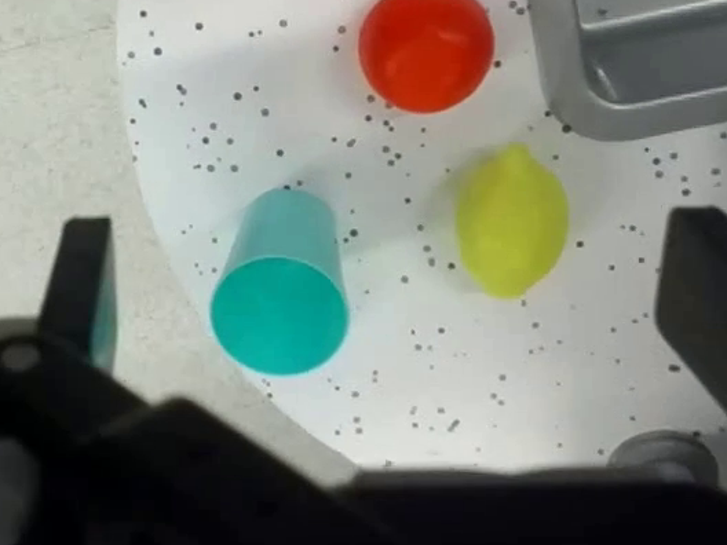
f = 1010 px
Would pushing the blue cup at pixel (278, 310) to the right, as seen from the camera, move it toward the lemon?
Yes.
After turning the image 90 degrees clockwise, is the blue cup below or above the lemon?
Above.
With a dark bar growing down from the image's top, would the blue cup stay uncovered longer than the lemon?
Yes.
If you read the image row by row starting at the bottom edge, which of the lemon or the blue cup comes up first?
The blue cup.
